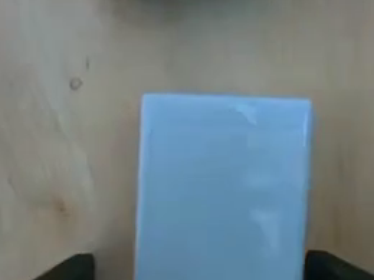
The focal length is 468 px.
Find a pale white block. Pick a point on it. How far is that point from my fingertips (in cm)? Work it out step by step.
Where the fingertips would meet: pixel (202, 269), depth ~ 11.0 cm
Pale white block: pixel (222, 242), depth ~ 8.4 cm
Forward = object depth - fingertip depth = 8.4 - 11.0 = -2.6 cm
Right of the fingertips ~ 0.1 cm
Down from the fingertips ~ -0.9 cm
Straight-line distance = sqrt(forward**2 + right**2 + down**2) = sqrt((-2.6)**2 + 0.1**2 + (-0.9)**2) = 2.8 cm
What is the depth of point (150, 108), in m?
0.08
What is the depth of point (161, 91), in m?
0.10
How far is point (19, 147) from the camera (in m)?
0.10
